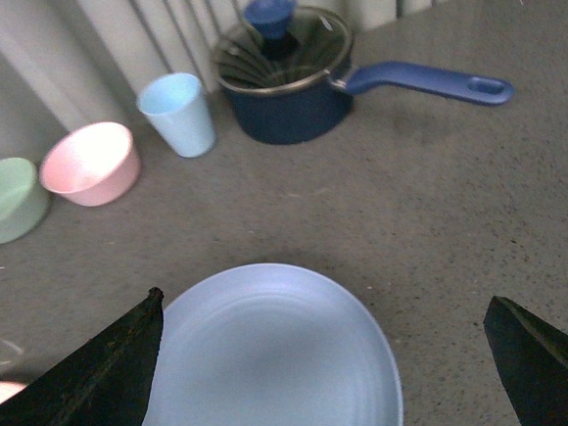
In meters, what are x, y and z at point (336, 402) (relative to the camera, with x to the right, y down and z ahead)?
(0.041, 0.146, 0.297)

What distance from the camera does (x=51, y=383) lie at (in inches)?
2.61

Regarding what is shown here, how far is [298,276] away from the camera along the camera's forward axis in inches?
13.68

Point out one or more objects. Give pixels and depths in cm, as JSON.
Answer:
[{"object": "desk", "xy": [446, 225], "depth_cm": 37.4}]

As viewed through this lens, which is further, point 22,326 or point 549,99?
point 549,99

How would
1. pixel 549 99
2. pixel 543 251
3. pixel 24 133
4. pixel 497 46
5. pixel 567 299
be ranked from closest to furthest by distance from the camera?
pixel 567 299, pixel 543 251, pixel 549 99, pixel 497 46, pixel 24 133

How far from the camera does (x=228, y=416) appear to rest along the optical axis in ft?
1.008

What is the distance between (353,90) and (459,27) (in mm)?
255

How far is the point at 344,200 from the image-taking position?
419 millimetres

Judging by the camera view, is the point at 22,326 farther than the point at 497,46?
No

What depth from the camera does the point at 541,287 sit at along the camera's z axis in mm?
319

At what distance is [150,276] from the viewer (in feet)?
1.358

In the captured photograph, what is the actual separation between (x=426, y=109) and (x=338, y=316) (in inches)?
11.45

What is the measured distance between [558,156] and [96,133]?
0.554 metres

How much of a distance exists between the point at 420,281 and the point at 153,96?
0.385 meters

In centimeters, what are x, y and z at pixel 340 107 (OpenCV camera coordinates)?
(6.8, -12.8, 47.4)

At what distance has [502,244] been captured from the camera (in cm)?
35.0

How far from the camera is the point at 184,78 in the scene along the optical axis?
494mm
